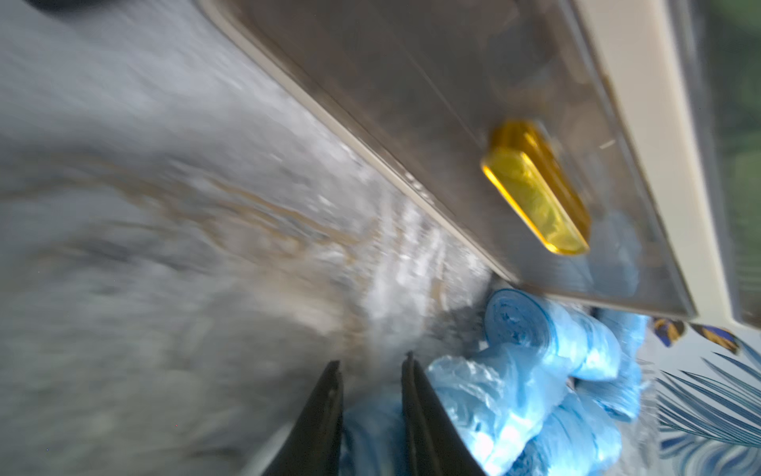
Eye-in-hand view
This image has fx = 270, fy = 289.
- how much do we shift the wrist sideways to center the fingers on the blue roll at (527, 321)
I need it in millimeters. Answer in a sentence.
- Lining my fingers up with the blue roll at (527, 321) takes a sideways move of 79 mm right.
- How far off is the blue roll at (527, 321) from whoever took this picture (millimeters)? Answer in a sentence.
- From where the picture was taken, the blue roll at (527, 321) is about 138 mm away.
